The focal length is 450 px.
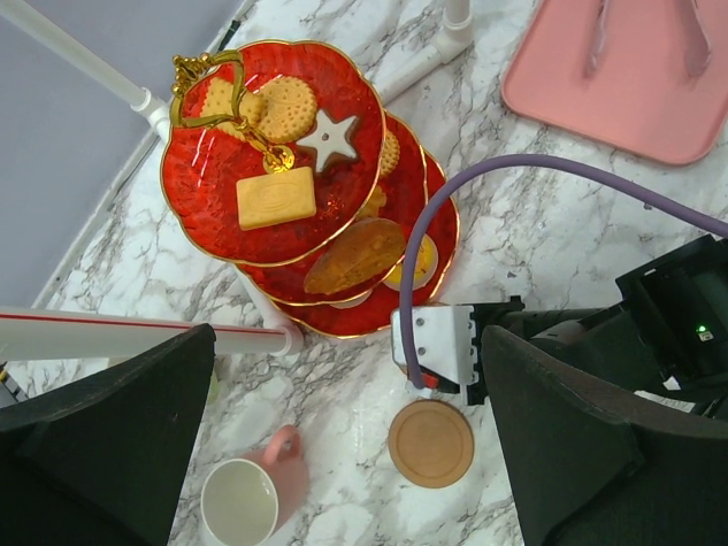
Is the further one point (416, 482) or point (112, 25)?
point (112, 25)

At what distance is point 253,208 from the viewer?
0.319 m

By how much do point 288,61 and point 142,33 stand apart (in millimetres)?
358

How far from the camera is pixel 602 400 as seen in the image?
3.29 inches

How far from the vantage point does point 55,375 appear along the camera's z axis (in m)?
0.621

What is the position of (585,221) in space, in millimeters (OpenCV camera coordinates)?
(234, -55, 472)

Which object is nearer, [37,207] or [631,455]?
[631,455]

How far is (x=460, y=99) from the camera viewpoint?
0.529 meters

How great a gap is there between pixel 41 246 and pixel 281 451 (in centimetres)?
46.6

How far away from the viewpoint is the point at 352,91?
308 millimetres

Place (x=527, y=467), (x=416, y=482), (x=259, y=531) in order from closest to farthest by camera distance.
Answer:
(x=527, y=467)
(x=259, y=531)
(x=416, y=482)

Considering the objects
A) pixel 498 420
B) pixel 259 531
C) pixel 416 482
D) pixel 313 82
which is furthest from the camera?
pixel 416 482

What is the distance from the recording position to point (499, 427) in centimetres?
13.3

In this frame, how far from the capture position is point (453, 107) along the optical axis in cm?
53.0

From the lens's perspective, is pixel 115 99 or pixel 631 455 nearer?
pixel 631 455

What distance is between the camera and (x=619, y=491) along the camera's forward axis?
68 mm

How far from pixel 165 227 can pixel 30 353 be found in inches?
16.66

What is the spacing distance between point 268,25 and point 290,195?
1.389 feet

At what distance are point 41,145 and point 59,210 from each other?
0.103m

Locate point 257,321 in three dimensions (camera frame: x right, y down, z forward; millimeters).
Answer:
(-131, 59, 554)

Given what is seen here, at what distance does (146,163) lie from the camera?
25.03 inches

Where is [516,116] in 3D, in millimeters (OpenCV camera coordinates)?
(173, -177, 509)

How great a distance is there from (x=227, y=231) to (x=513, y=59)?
388 mm
